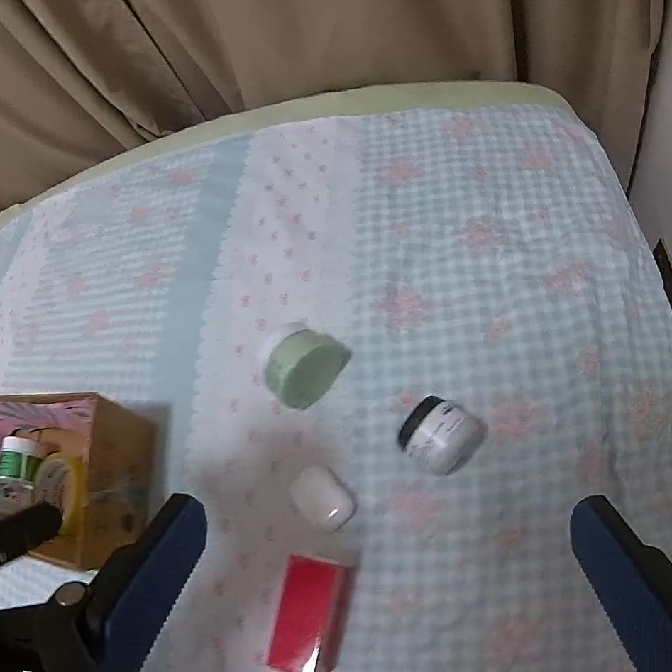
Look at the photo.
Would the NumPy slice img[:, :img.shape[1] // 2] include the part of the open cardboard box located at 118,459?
yes
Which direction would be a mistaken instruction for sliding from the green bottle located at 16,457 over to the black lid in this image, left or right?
left
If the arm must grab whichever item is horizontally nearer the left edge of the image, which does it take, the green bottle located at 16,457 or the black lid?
the green bottle
